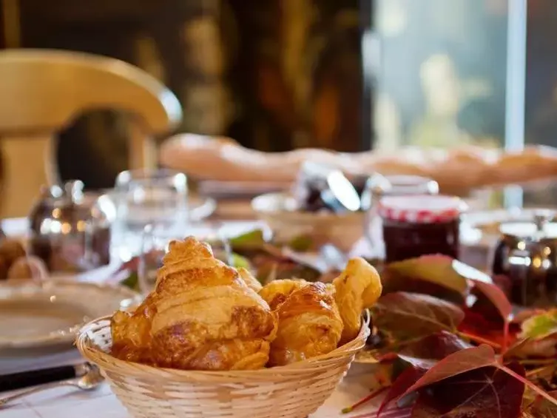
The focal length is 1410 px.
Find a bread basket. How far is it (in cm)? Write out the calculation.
Location: (218, 391)
Edges: (112, 389), (329, 396)
Apparent size = √((329 - 112)² + (396 - 389)²) = 217 px
True size ≈ 16.1 cm
Distance from the camera = focal length × true size / apparent size = 1410 × 16.1 / 217 = 104.6 cm
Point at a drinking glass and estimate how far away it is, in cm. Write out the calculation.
Location: (163, 240)
Edges: (138, 260), (223, 232)
Apparent size = √((223 - 138)² + (260 - 232)²) = 89 px
True size ≈ 8.7 cm
Distance from the camera = focal length × true size / apparent size = 1410 × 8.7 / 89 = 137.8 cm
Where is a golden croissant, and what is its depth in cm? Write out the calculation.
Location: (197, 317)
Edges: (112, 321), (274, 314)
Apparent size = √((274 - 112)² + (321 - 314)²) = 162 px
True size ≈ 11.8 cm
Distance from the camera = focal length × true size / apparent size = 1410 × 11.8 / 162 = 102.7 cm
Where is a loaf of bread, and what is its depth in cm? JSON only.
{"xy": [379, 160], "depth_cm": 192.7}
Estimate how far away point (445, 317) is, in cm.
117.7
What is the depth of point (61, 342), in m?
1.218
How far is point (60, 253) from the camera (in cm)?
155.4
